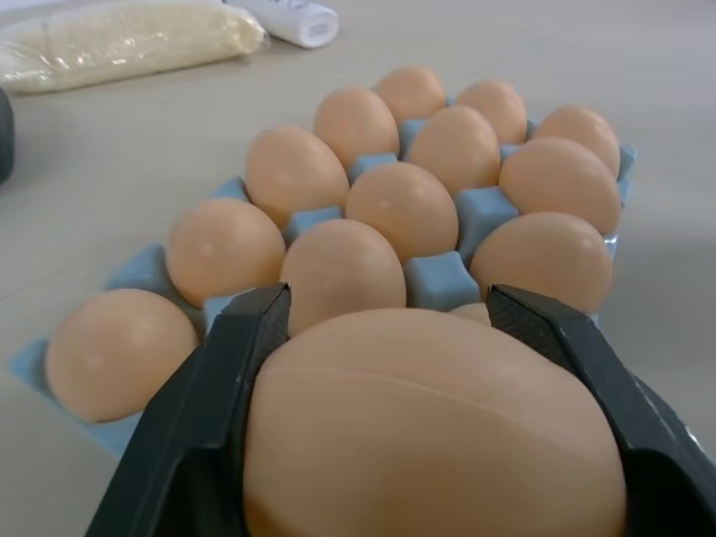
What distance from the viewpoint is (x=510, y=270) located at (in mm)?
156

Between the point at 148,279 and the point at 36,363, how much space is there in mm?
41

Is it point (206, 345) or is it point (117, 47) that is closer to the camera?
point (206, 345)

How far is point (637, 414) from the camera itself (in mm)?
62

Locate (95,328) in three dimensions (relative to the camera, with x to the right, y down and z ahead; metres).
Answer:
(-0.068, 0.016, 0.126)

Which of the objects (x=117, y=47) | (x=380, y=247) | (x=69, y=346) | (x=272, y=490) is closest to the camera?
(x=272, y=490)

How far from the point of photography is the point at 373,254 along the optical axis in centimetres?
14.4

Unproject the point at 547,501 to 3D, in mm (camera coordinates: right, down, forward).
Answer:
(21, 26, 55)

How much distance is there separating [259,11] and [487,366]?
1.388ft

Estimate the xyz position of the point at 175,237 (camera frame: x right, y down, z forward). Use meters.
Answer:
(-0.059, -0.010, 0.159)

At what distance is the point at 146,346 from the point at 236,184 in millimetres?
100

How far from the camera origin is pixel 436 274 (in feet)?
0.507

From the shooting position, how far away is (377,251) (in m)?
0.145

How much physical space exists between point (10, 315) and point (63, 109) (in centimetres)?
19.1

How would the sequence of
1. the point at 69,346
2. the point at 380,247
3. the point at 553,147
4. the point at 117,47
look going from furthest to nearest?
the point at 117,47 → the point at 553,147 → the point at 380,247 → the point at 69,346

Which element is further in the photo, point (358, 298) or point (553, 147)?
point (553, 147)

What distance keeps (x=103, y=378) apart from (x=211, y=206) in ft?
0.213

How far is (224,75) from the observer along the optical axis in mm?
365

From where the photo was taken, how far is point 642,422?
0.201 feet

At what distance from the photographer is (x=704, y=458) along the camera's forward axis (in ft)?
0.190

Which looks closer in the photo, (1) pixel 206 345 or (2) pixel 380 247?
(1) pixel 206 345

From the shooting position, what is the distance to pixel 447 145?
0.201 m

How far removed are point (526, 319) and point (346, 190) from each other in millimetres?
122
